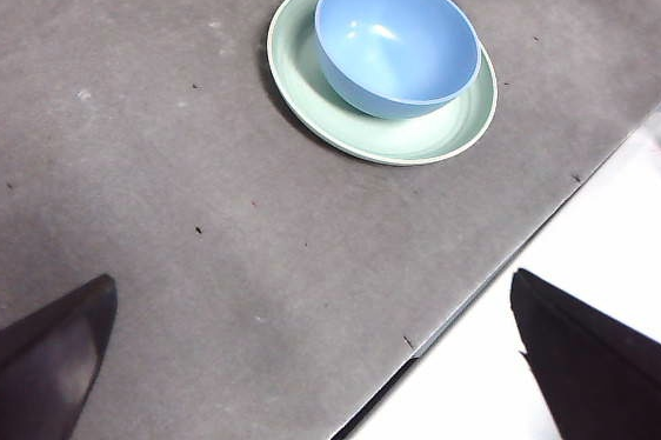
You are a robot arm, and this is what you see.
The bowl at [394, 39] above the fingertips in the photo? Yes.
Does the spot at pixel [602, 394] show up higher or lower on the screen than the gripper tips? In the picture, the spot at pixel [602, 394] appears lower than the gripper tips.
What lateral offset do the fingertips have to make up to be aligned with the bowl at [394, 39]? From here, 6.9 centimetres right.
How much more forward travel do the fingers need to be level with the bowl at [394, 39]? About 37.8 centimetres, forward only.
